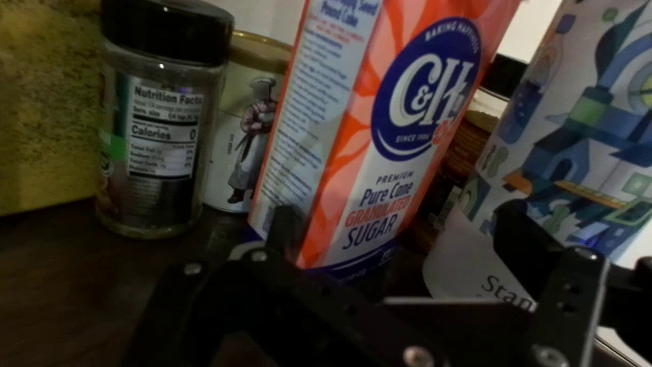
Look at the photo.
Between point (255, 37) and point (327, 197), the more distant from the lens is point (255, 37).
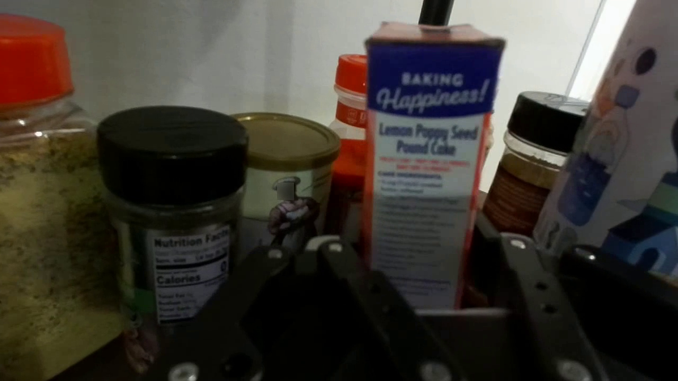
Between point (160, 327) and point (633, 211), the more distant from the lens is point (160, 327).
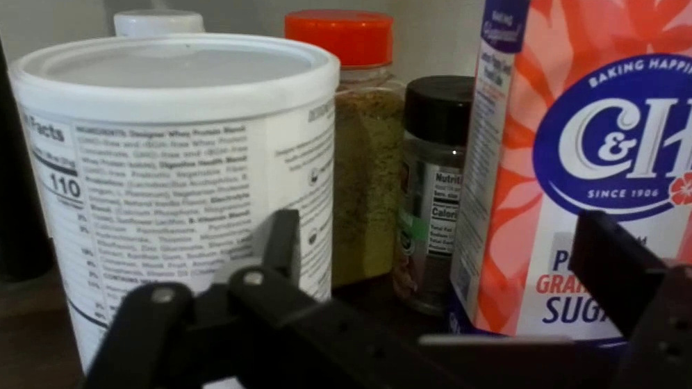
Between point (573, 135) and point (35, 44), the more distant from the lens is point (35, 44).
